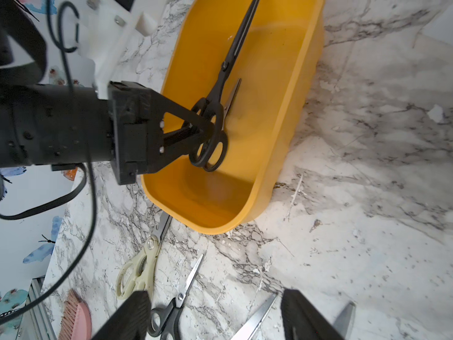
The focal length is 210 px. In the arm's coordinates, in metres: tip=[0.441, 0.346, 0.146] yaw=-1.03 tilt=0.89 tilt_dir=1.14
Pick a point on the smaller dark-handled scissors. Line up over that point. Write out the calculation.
Smaller dark-handled scissors: pixel (165, 327)
Going straight down, the gripper lands at: (289, 270)
Gap right in the picture ~ -0.164 m
Gap up in the picture ~ -0.080 m
Picture right, in the arm's axes = (cos(yaw), sin(yaw)) = (cos(-1.03), sin(-1.03)) = (0.515, -0.857)
Picture up, in the arm's axes = (-sin(yaw), cos(yaw)) = (0.857, 0.515)
Move = gap right * picture right + gap up * picture up = -0.164 * (0.515, -0.857) + (-0.080) * (0.857, 0.515) = (-0.153, 0.099) m
Goal = tip + move = (0.441, 0.346) + (-0.153, 0.099) = (0.288, 0.445) m
Length of the move = sqrt((-0.153)**2 + 0.099**2) = 0.182 m
Lined up before the move (within 0.02 m)? 0.182 >= 0.02, so no
